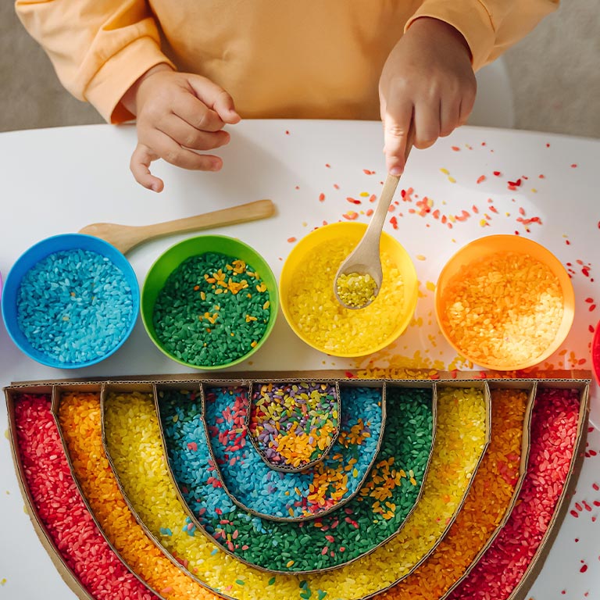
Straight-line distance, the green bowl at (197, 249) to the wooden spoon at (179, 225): 0.02 m.
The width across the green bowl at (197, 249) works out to 0.09 m.
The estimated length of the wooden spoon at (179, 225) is 0.14 m.
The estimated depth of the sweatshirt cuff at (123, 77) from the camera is 0.68 m.
